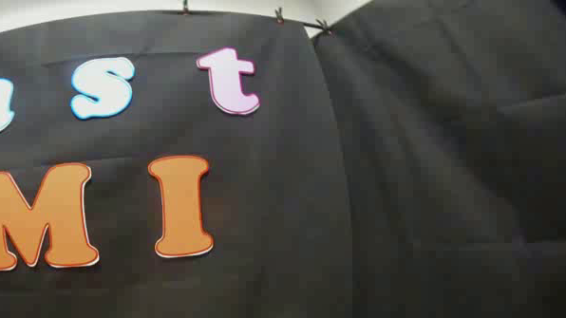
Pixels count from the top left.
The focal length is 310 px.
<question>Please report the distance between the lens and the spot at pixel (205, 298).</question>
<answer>0.722 meters.</answer>
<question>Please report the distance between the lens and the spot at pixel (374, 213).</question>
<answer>0.897 meters.</answer>
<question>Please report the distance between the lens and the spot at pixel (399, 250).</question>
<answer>0.800 meters.</answer>
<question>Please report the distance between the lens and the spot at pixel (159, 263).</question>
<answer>0.696 meters.</answer>
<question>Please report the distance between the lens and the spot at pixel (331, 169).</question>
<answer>0.991 meters.</answer>
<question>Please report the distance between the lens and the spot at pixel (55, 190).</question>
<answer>0.614 meters.</answer>
